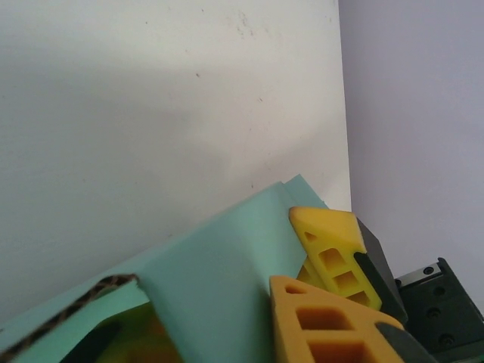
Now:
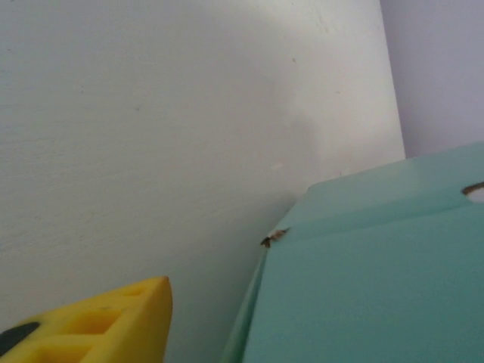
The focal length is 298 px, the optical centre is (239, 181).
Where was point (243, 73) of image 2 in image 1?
[119, 103]
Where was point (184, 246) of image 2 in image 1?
[18, 298]
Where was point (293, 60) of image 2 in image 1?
[198, 75]
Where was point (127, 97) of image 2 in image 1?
out of view
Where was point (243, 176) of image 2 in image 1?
[110, 213]
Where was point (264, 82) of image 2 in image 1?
[150, 107]
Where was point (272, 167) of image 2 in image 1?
[154, 196]
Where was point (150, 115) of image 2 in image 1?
out of view
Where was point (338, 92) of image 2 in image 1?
[261, 100]
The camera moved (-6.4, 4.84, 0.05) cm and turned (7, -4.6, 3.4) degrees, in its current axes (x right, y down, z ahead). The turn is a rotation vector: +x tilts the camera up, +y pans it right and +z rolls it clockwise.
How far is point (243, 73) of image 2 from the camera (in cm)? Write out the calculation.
Same point in image 1: (119, 103)
Lens distortion: small
Corrected for the turn = (119, 103) rotated by (-7, 4.6, -3.4) degrees = (145, 149)
Shift in x = 145 - 243 = -98 px
Pixels from centre = 145 - 239 = -94 px
Depth = (focal length * move right - pixels from centre * move ahead) / shift = (298 * (-6.4) - (-94) * 0.05) / (-98) = (-1907.2 - (-4.7)) / (-98) = -1902.5 / (-98) = 19.4 cm
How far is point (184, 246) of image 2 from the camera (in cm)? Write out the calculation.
Same point in image 1: (18, 298)
Lens distortion: small
Corrected for the turn = (18, 298) rotated by (-7, 4.6, -3.4) degrees = (50, 347)
Shift in x = 50 - 184 = -134 px
Pixels from centre = 50 - 239 = -189 px
Depth = (focal length * move right - pixels from centre * move ahead) / shift = (298 * (-6.4) - (-189) * 0.05) / (-134) = (-1907.2 - (-9.45)) / (-134) = -1897.75 / (-134) = 14.2 cm
